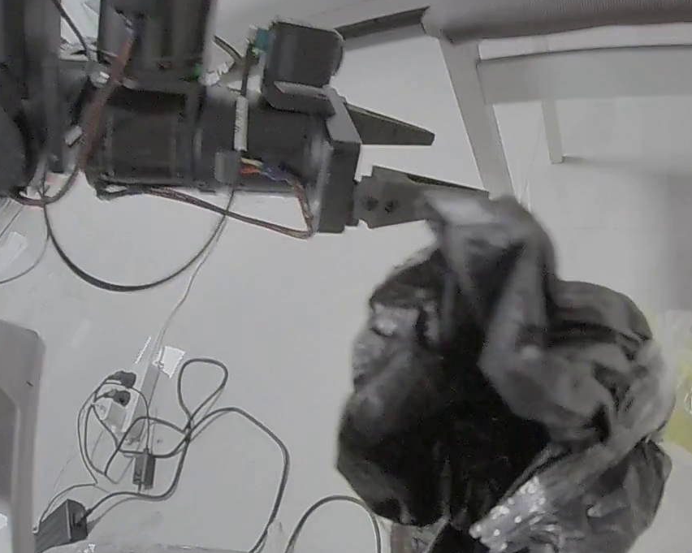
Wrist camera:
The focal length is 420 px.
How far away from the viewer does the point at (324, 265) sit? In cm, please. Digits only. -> 86.8
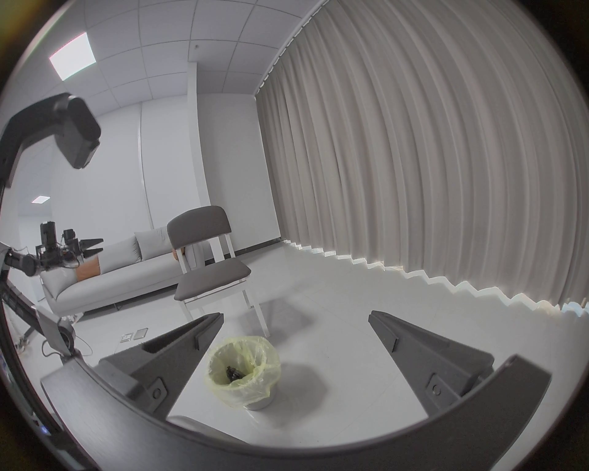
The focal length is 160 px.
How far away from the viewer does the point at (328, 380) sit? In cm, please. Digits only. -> 51.4
